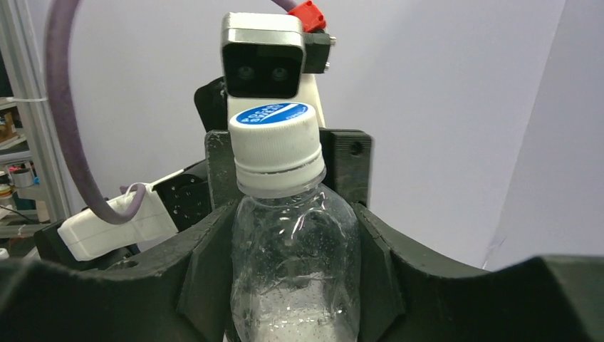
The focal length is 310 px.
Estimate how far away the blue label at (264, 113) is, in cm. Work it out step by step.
Real size ≈ 2.3 cm
Endpoints: (236, 118), (307, 108)
Apparent size = √((307 - 236)² + (118 - 108)²) = 72 px
Distance from the camera = focal length · real size / apparent size = 310 · 2.3 / 72 = 9.9 cm
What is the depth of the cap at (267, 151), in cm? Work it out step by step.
Real size ≈ 2.8 cm
Endpoints: (234, 157), (320, 143)
Apparent size = √((320 - 234)² + (157 - 143)²) = 87 px
Distance from the camera = focal length · real size / apparent size = 310 · 2.8 / 87 = 10.0 cm
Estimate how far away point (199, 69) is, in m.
0.553
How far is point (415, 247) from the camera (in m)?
0.091
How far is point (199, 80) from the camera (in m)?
0.560
